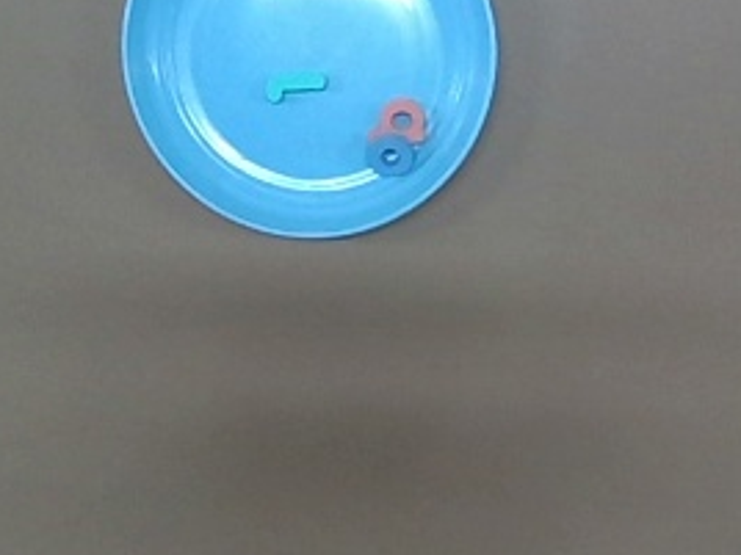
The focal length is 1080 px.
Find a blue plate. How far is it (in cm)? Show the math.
Location: (311, 48)
Endpoints: (125, 49), (496, 49)
Apparent span = 496 - 125 = 371 px
Real span: about 19.6 cm
Distance from the camera = focal length * real span / apparent span = 1080 * 19.6 / 371 = 57.1 cm
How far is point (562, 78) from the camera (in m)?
0.596
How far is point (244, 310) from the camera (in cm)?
60.9
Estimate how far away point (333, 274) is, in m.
0.608
